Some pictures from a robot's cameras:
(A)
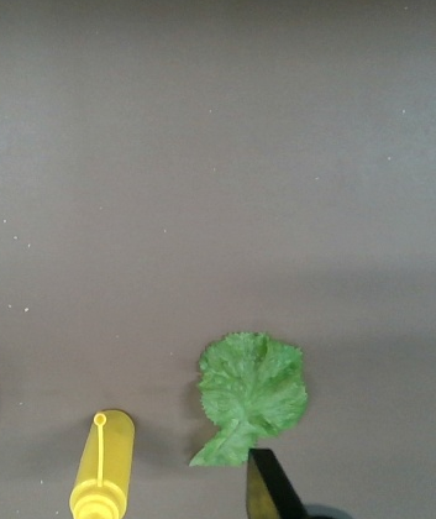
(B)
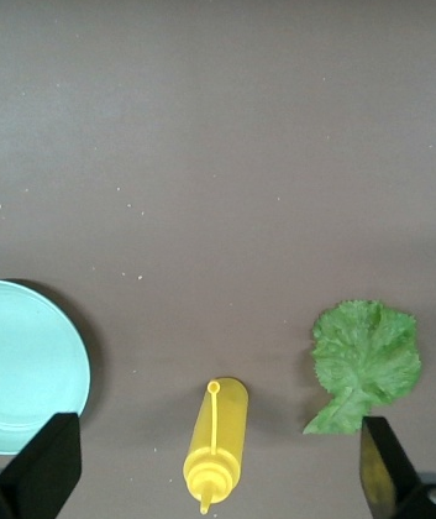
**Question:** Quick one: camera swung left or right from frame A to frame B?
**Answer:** left

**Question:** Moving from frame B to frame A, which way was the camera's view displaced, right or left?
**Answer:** right

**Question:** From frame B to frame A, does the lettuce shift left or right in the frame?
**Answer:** left

